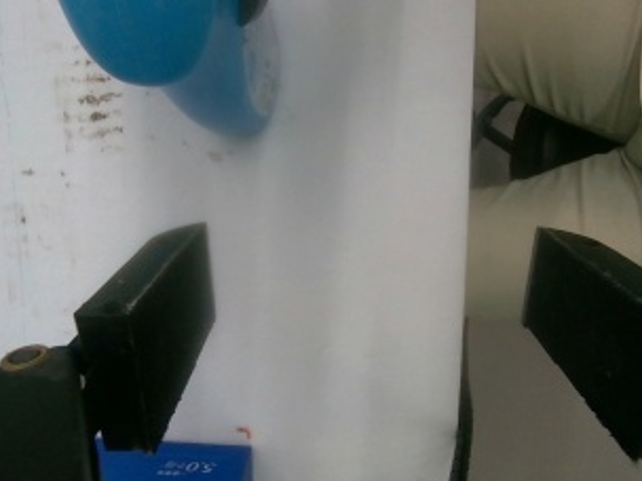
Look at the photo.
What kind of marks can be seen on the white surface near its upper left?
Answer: There are brown smudges and specks on it.
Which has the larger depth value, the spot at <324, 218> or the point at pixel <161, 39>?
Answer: spot at <324, 218>
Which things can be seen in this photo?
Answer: White tabletop, rounded blue object, blue box, black gripper fingers, person's beige trousers
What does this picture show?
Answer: A gripper's two black fingers reach over the edge of a marked white tabletop holding a rounded blue object and a blue box, with what looks like a seated person in beige trousers beside it.
